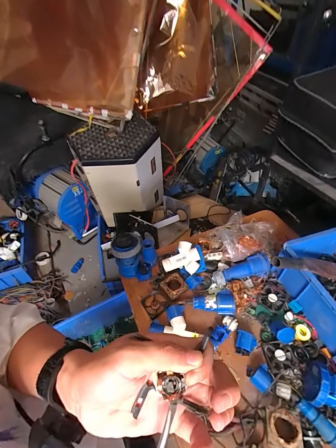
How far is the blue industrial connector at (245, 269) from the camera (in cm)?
85.9
